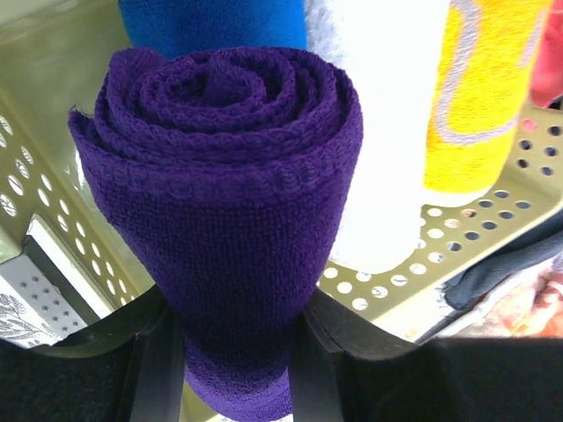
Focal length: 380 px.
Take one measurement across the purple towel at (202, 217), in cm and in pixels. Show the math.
True size ≈ 5.2 cm
Endpoints: (91, 188), (329, 250)
Size in the image = √((329 - 91)² + (250 - 188)²) = 246 px
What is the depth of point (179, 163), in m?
0.065
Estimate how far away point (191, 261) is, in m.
0.076
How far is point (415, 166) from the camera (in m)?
0.202
